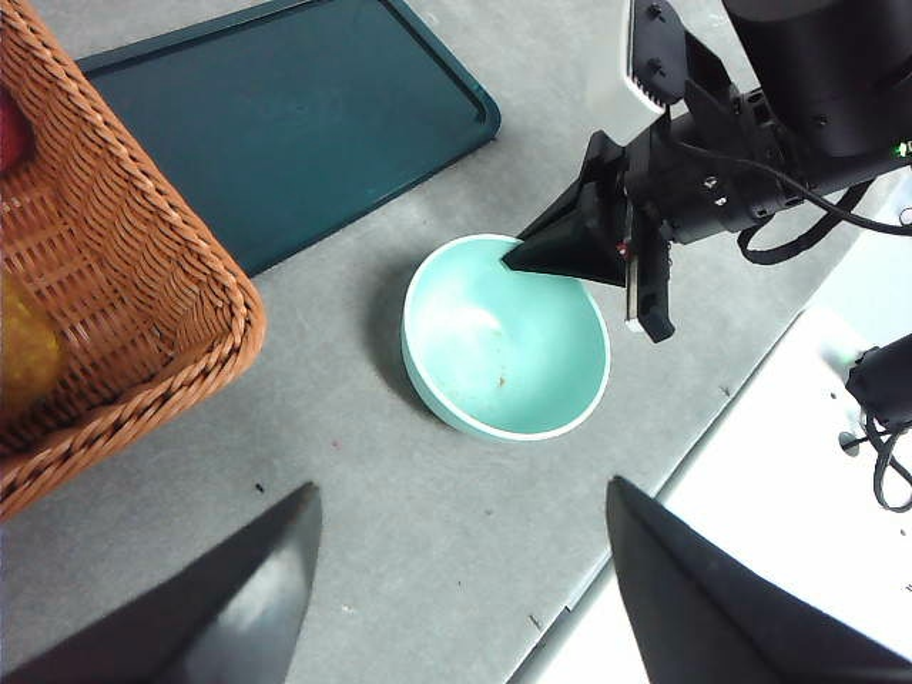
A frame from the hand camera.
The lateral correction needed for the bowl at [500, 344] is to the right.
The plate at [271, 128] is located 35.1 centimeters from the end effector's fingertips.
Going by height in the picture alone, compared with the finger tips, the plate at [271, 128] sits higher.
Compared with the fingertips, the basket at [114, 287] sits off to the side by 17.7 centimeters to the left.
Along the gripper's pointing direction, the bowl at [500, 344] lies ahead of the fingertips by 27.7 centimeters.
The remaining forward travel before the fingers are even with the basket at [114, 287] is 21.0 centimeters.
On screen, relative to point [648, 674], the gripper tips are higher.
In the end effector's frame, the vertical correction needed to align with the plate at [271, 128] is 5.4 centimeters up.
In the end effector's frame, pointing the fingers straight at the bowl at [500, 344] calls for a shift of 2.0 centimeters to the right and 7.2 centimeters down.
